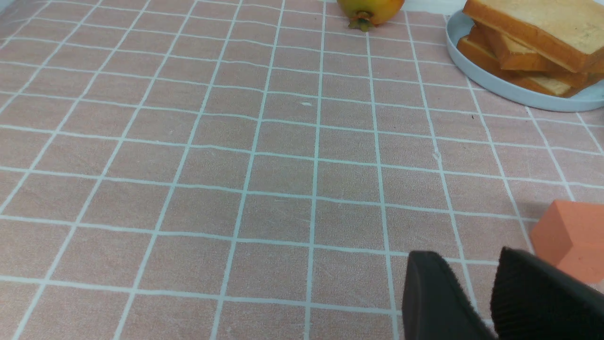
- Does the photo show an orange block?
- Yes.
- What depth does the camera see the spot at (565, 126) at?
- Approx. 38.2 centimeters.
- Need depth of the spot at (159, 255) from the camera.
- Approx. 25.2 centimeters.
